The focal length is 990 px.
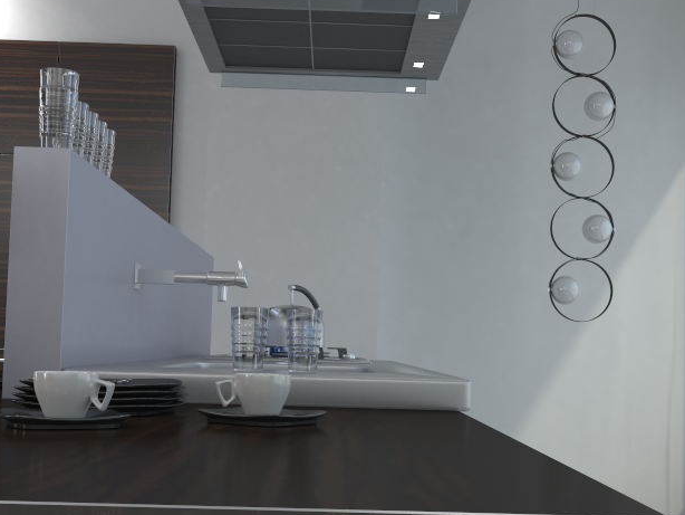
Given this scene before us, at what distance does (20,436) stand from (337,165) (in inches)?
166

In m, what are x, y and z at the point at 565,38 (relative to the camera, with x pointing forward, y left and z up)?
(5.44, -1.22, 1.20)

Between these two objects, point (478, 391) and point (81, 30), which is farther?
point (478, 391)

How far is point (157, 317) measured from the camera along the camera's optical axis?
107 inches

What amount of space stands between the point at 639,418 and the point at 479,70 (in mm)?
2345

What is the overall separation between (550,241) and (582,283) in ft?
1.05

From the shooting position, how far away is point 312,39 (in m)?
3.53

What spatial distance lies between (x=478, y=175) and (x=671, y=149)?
1.21m

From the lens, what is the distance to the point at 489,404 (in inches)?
235

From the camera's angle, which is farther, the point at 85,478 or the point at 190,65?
the point at 190,65

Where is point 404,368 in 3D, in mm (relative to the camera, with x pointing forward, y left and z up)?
(2524, -159, -283)

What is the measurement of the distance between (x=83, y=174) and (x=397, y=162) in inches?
171

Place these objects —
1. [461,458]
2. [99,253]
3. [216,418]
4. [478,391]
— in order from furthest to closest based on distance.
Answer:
[478,391], [99,253], [216,418], [461,458]

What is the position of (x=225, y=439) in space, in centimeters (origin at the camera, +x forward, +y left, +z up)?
(111, 13, -20)

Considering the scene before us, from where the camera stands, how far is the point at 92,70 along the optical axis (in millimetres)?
5186

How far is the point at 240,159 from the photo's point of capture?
205 inches

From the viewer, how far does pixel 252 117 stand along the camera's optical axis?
5.24m

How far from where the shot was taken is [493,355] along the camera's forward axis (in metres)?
6.00

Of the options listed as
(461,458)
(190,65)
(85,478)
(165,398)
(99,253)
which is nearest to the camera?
(85,478)

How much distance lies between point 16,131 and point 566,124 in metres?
3.23

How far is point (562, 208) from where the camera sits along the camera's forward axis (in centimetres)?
609

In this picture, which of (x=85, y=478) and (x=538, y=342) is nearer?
(x=85, y=478)

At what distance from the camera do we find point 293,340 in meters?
1.87
